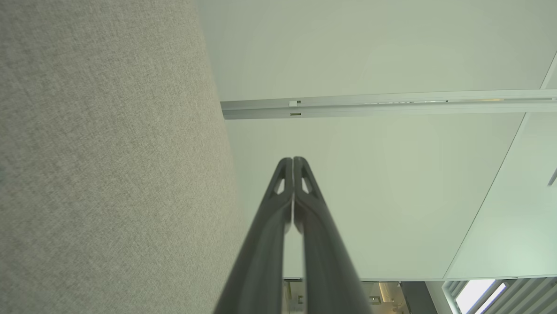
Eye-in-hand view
Operator: From this vantage point, how far off is the surface at (269, 108)? Use a full sentence.
Robot: Measured from the camera, the surface at (269, 108) is 743 mm away.
Operator: I'm trying to figure out if the surface at (325, 61) or the surface at (106, 292) is closer to the camera. Which? Use a full sentence.
Robot: In this photo, of the surface at (325, 61) and the surface at (106, 292), the one closer to the camera is the surface at (106, 292).
Operator: How far is the surface at (142, 309) from me, looking through this camera? Use a full sentence.
Robot: The depth at the surface at (142, 309) is 198 mm.
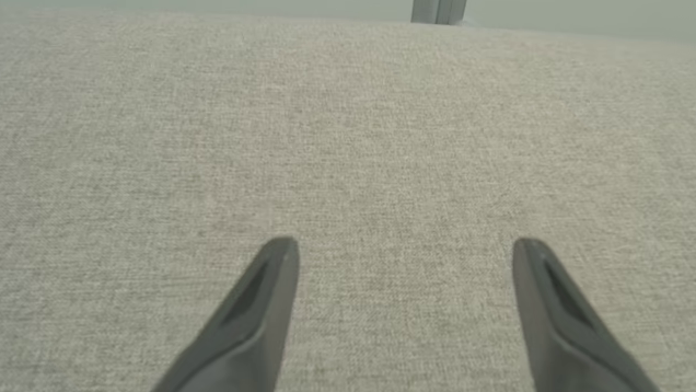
Operator: From this vantage point, how far off is the surface at (654, 212)? Use a full sentence.
Robot: Measured from the camera, the surface at (654, 212) is 196 mm away.
Operator: I'm trying to figure out if the surface at (55, 253) or the surface at (515, 158) is closer to the camera. Which? Use a full sentence.
Robot: In this photo, of the surface at (55, 253) and the surface at (515, 158), the one closer to the camera is the surface at (55, 253).
Operator: How far is the surface at (254, 216) from me, looking through this camera? Use a full sentence.
Robot: The depth at the surface at (254, 216) is 186 mm.
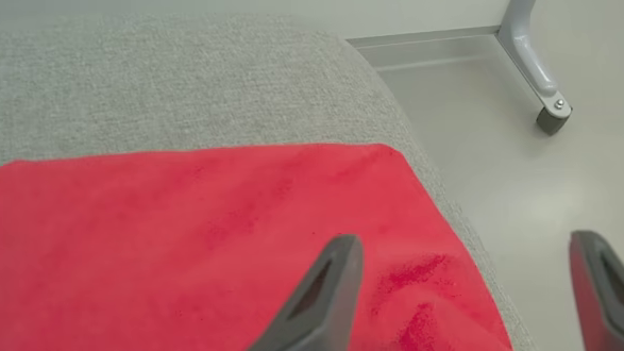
Operator: From this vantage point, how far off is the surface at (359, 96)? Use a full sentence.
Robot: Measured from the camera, the surface at (359, 96) is 330 mm away.
Operator: I'm trying to figure out if the surface at (277, 264) or the surface at (382, 109) is closer to the camera. Which? Use a full sentence.
Robot: In this photo, of the surface at (277, 264) and the surface at (382, 109), the one closer to the camera is the surface at (277, 264).
Operator: How far is the surface at (378, 119) from me, looking through this camera? Use a full sentence.
Robot: The depth at the surface at (378, 119) is 315 mm.
